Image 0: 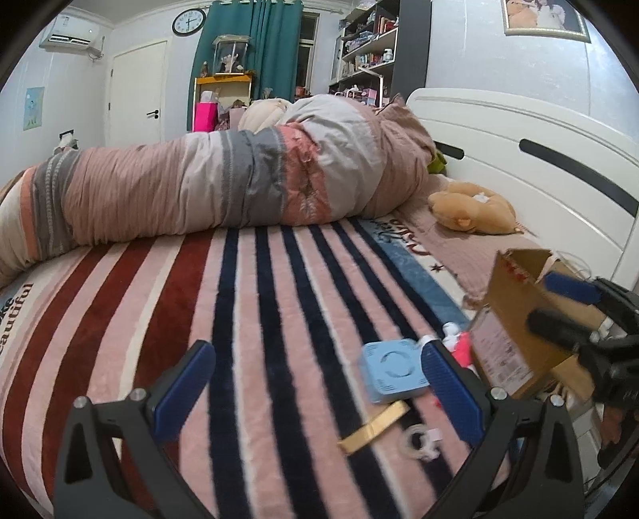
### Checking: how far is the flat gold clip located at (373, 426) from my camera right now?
I'd estimate 215 millimetres.

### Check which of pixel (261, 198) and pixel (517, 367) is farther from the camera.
That's pixel (261, 198).

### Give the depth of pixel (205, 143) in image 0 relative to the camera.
476 millimetres, roughly.

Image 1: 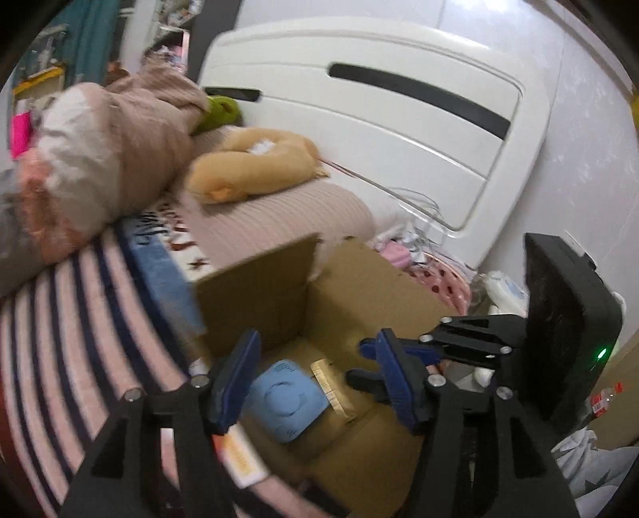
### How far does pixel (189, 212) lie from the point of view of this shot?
Its depth is about 479 millimetres.

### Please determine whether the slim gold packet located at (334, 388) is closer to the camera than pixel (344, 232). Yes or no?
Yes

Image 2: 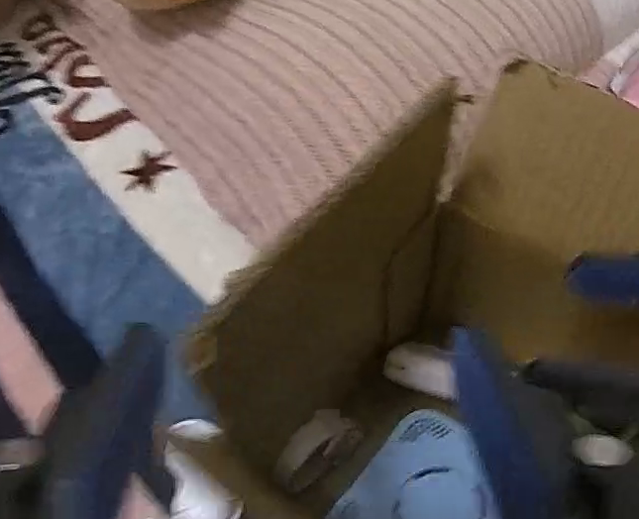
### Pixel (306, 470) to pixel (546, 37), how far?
It's about 299 millimetres.

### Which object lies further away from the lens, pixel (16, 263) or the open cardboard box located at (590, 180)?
The farther one is pixel (16, 263).

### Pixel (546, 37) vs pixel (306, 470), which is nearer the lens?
Pixel (306, 470), it seems.

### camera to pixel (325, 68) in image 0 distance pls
About 2149 millimetres from the camera.

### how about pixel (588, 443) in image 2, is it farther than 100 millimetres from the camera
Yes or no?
No

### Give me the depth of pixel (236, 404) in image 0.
It's roughly 231 millimetres from the lens.

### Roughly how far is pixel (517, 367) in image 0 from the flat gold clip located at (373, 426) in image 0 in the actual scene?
Around 195 millimetres, point to point.

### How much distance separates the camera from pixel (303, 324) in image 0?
Depth: 352 millimetres.

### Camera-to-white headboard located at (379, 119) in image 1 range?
537 millimetres.

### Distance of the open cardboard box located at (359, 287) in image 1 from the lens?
251 millimetres or so.

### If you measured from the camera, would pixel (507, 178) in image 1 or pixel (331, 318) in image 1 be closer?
Pixel (331, 318) in image 1 is nearer.

